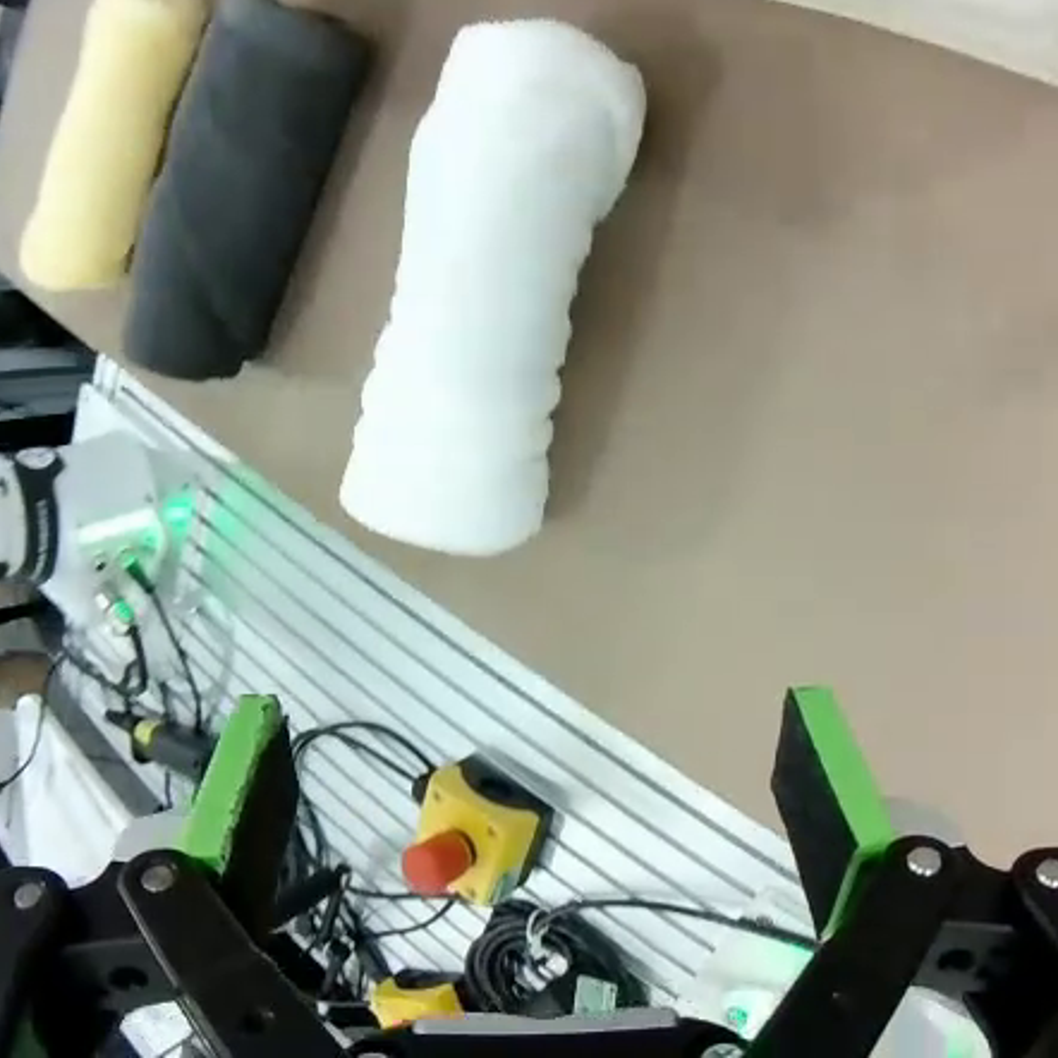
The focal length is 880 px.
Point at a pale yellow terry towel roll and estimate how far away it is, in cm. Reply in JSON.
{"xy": [144, 22], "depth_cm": 44.3}
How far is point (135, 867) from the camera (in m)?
0.09
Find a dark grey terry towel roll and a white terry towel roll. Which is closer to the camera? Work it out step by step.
Dark grey terry towel roll: pixel (276, 75), depth ≈ 37.7 cm
White terry towel roll: pixel (527, 137), depth ≈ 29.1 cm
Comparison: 29.1 < 37.7
Answer: white terry towel roll
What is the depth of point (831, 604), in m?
0.33
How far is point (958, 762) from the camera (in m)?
0.30
